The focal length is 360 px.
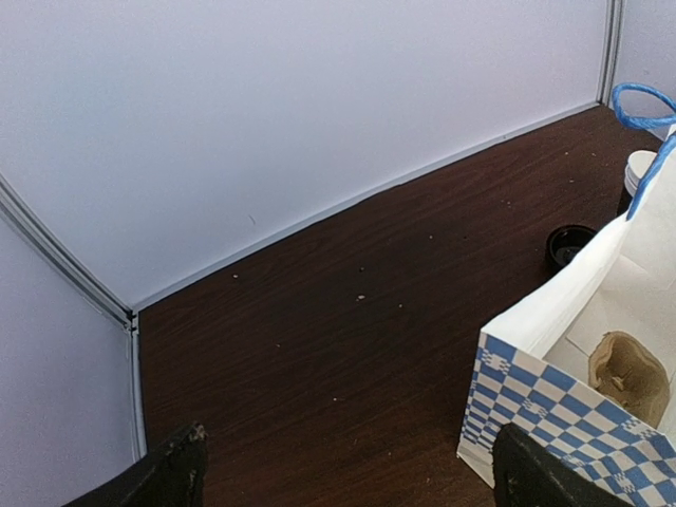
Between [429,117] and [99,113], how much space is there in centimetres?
51.5

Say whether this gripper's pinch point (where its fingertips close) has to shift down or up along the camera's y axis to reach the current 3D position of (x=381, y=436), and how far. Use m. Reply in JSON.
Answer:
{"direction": "down", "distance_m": 0.133}

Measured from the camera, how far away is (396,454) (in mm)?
334

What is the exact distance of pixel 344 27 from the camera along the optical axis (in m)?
0.419

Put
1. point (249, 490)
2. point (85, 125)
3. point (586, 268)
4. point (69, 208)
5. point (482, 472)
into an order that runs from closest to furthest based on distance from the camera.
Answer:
point (586, 268) < point (482, 472) < point (249, 490) < point (85, 125) < point (69, 208)

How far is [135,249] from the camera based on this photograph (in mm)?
520

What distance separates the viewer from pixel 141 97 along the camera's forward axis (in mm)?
378

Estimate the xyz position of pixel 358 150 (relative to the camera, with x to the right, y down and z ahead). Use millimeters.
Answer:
(19, -187, 563)

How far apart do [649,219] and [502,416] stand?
11.34 inches

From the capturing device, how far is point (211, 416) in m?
0.406

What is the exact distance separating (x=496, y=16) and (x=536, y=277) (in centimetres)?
44.2

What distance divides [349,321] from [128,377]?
0.382 meters

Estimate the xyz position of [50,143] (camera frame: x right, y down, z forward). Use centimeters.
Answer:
(-40.9, -16.7, 35.1)

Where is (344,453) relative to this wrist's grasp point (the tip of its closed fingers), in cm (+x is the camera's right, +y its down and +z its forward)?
(-0.4, 15.2, 25.4)

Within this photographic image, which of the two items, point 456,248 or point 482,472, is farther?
point 456,248

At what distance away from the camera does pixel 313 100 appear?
0.479 m

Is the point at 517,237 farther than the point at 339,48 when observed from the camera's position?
Yes

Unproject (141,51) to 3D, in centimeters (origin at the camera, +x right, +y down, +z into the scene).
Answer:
(-25.8, -26.6, 33.8)

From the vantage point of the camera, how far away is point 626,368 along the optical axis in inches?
11.63

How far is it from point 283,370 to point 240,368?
2.52 inches

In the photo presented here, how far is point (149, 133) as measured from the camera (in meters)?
0.415

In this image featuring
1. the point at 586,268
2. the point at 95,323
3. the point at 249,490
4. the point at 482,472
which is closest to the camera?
the point at 586,268

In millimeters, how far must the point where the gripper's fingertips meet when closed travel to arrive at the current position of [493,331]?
62

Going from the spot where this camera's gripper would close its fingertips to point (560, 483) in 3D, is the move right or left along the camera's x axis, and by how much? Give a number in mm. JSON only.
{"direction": "right", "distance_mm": 45}

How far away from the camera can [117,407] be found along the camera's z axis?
431 mm

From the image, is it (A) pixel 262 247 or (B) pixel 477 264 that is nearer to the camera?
(B) pixel 477 264

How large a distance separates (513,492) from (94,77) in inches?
21.19
